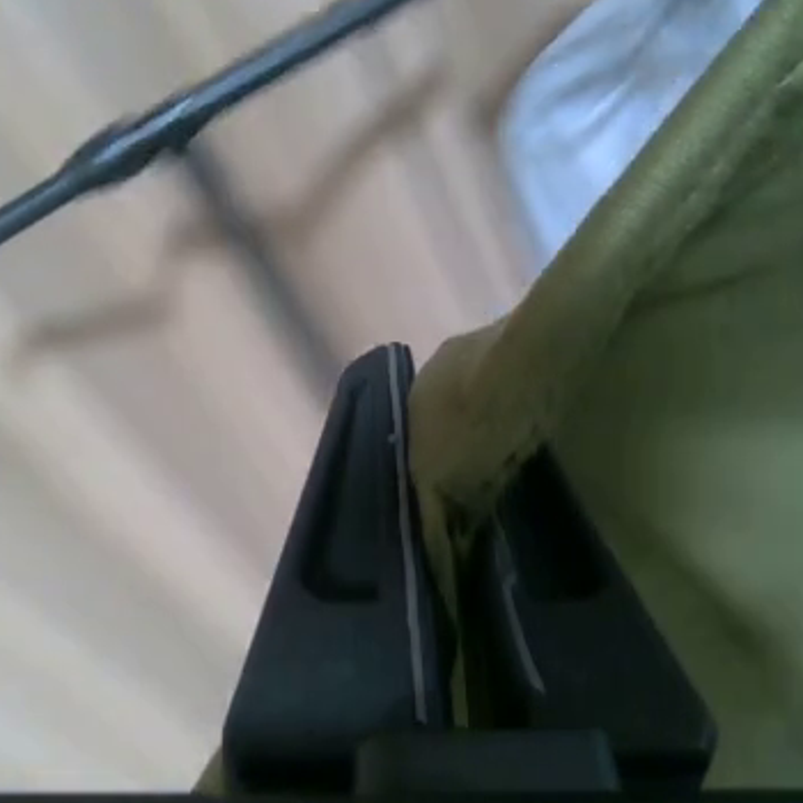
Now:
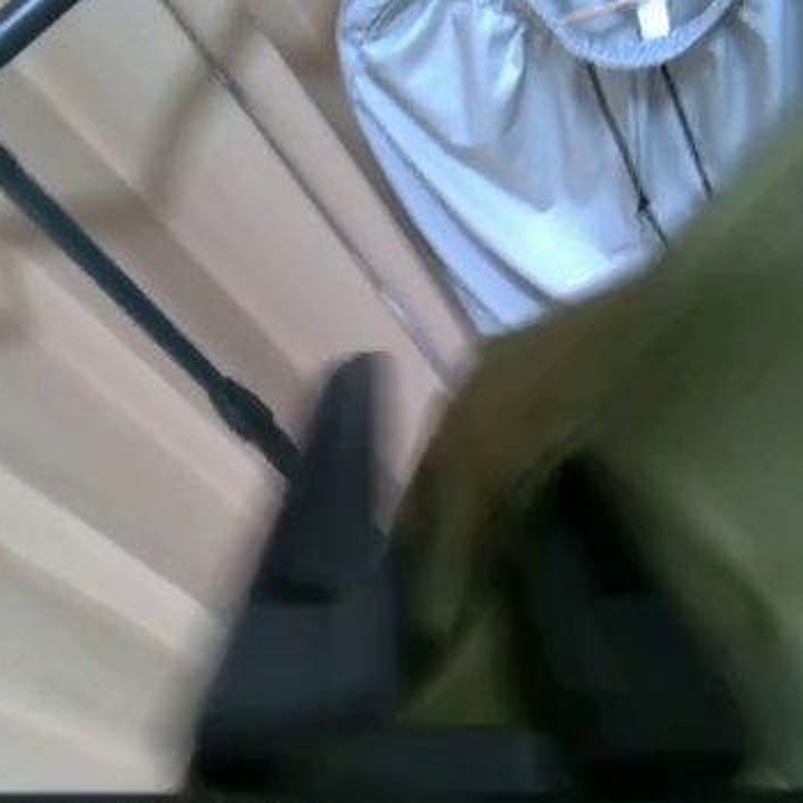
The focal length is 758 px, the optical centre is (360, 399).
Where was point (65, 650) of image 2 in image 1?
[133, 616]
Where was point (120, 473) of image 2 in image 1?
[222, 463]
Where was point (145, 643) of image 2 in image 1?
[203, 623]
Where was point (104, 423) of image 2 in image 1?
[217, 414]
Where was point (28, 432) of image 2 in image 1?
[152, 412]
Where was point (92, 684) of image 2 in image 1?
[150, 652]
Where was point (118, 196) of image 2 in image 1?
[279, 211]
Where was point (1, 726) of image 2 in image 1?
[61, 675]
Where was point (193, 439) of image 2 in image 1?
[294, 443]
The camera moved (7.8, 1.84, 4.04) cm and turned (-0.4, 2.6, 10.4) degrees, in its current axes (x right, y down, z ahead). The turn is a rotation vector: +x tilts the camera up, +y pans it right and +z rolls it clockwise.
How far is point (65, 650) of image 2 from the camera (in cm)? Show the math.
Match in image 1: (133, 616)
Lens distortion: small
Without the rotation = (133, 616) rotated by (0.4, -2.6, -10.4) degrees = (139, 654)
Disparity in x = 139 - 65 = 74 px
Pixels from centre = 139 - 360 = -221 px
Depth = (focal length × move right - pixels from centre × move ahead) / disparity = (758 × 7.8 - (-221) × 4.04) / 74 = (5912.4 - (-892.84)) / 74 = 6805.24 / 74 = 92.0 cm
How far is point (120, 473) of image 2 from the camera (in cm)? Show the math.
Match in image 1: (222, 463)
Lens distortion: small
Without the rotation = (222, 463) rotated by (0.4, -2.6, -10.4) degrees = (200, 485)
Disparity in x = 200 - 120 = 80 px
Pixels from centre = 200 - 360 = -160 px
Depth = (focal length × move right - pixels from centre × move ahead) / disparity = (758 × 7.8 - (-160) × 4.04) / 80 = (5912.4 - (-646.4)) / 80 = 6558.8 / 80 = 82.0 cm
